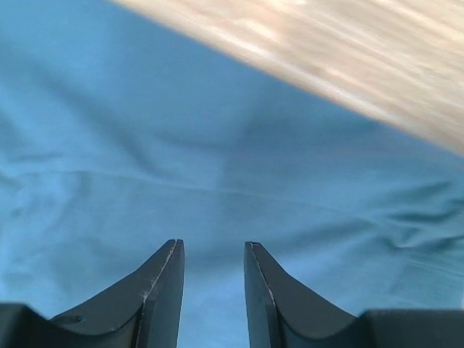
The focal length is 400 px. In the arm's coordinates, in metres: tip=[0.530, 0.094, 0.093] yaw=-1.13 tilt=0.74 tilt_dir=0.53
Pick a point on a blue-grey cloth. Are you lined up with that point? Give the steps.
Blue-grey cloth: at (72, 136)
Spot straight below the gripper: (223, 215)
Offset right in the image ~ -0.086 m
Offset up in the image ~ 0.044 m
Image right, in the arm's axes = (cos(yaw), sin(yaw)) = (cos(-1.13), sin(-1.13)) = (0.427, -0.904)
Image up, in the arm's axes = (-sin(yaw), cos(yaw)) = (0.904, 0.427)
Move = offset right * image right + offset up * image up = -0.086 * (0.427, -0.904) + 0.044 * (0.904, 0.427) = (0.003, 0.097) m
Target = tip + move = (0.530, 0.094) + (0.003, 0.097) = (0.533, 0.191) m
Distance to move = sqrt(0.003**2 + 0.097**2) = 0.097 m
Lined up (within 0.02 m)? 0.097 >= 0.02, so no
